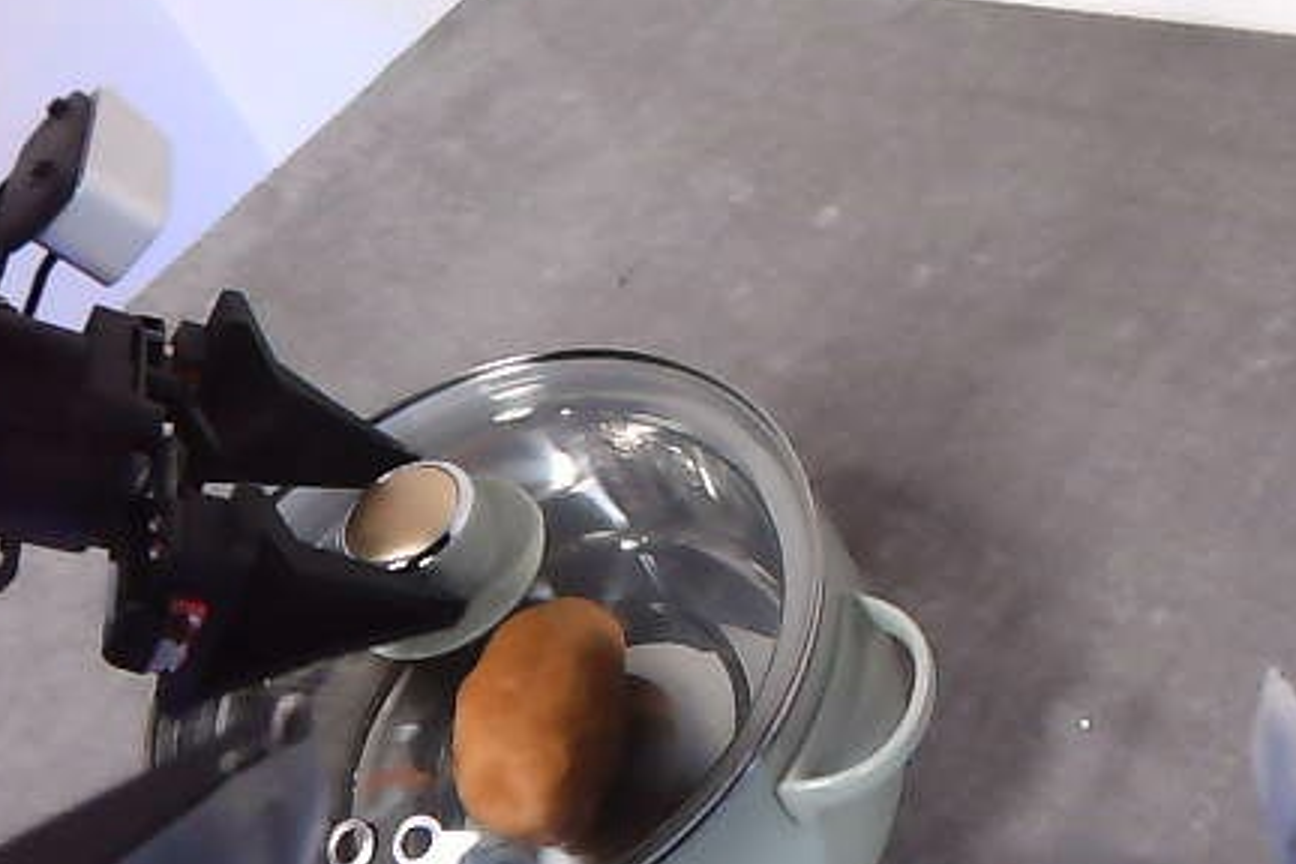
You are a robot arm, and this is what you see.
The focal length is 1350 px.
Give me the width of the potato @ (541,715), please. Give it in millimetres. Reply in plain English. A gripper closing on the potato @ (541,715) needs an opening of about 63 mm.
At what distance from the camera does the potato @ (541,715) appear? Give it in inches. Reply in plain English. From the lens, the potato @ (541,715) is about 18.3 in away.
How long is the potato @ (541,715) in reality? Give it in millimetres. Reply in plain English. The estimated length of the potato @ (541,715) is 89 mm.
